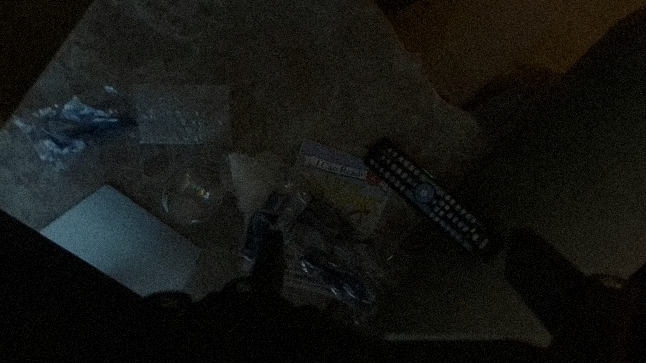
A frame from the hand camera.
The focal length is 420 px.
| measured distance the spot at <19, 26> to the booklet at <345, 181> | 102cm |
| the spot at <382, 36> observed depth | 58cm |
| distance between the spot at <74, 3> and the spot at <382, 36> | 91cm |
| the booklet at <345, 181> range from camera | 63cm |
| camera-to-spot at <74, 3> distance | 108cm |
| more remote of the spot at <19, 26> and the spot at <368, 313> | the spot at <19, 26> |
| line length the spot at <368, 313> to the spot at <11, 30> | 115cm |
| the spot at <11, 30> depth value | 108cm |
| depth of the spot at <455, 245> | 56cm |
